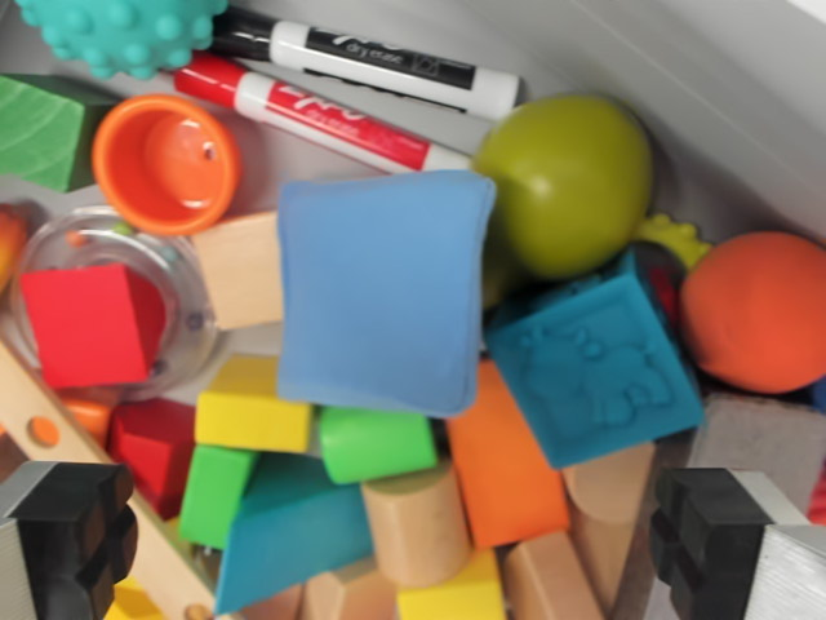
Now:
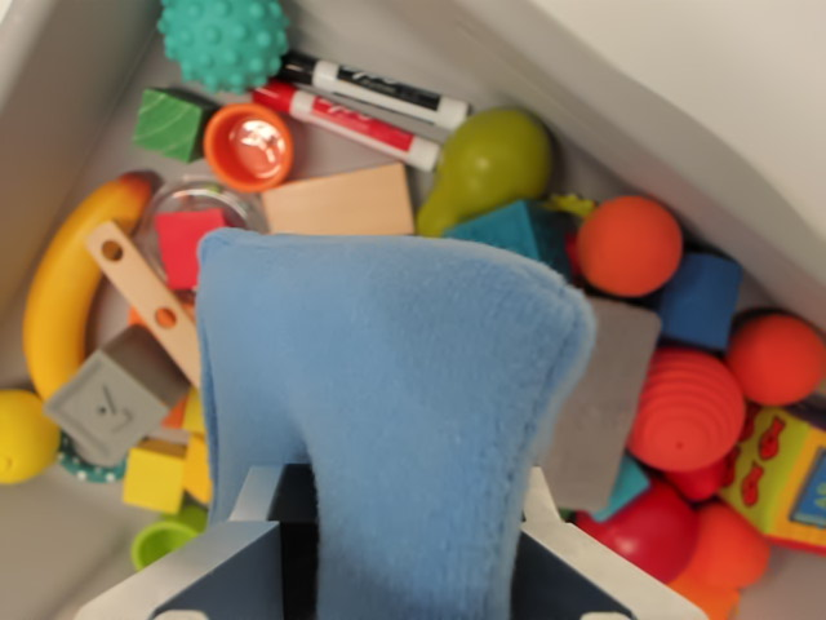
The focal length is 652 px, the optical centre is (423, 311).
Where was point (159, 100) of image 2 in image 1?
[17, 92]
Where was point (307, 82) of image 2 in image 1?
[262, 56]
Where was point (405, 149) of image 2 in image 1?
[417, 165]
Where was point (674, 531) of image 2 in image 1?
out of view
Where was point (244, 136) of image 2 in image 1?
[165, 146]
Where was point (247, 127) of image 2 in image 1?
[168, 132]
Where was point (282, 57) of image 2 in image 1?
[215, 17]
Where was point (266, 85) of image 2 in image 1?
[192, 64]
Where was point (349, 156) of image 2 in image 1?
[328, 175]
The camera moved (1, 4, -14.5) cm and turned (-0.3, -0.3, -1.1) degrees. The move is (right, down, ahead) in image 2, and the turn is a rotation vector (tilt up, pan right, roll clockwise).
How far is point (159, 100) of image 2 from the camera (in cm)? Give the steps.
Same point in image 1: (17, 92)
Lens distortion: small
With the camera's turn undone = (17, 92) rotated by (0.3, 0.3, 1.1) degrees = (25, 81)
Parallax in x = 25 - 159 = -134 px
Pixels from centre = 25 - 423 = -398 px
Depth = (focal length · move right - pixels from centre · move ahead) / parallax = (652 · 1 - (-398) · (-14.5)) / (-134) = (652 - 5771) / (-134) = -5119 / (-134) = 38.2 cm
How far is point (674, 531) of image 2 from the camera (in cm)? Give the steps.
Same point in image 1: out of view, so can't triangulate
Depth ≈ 43.8 cm
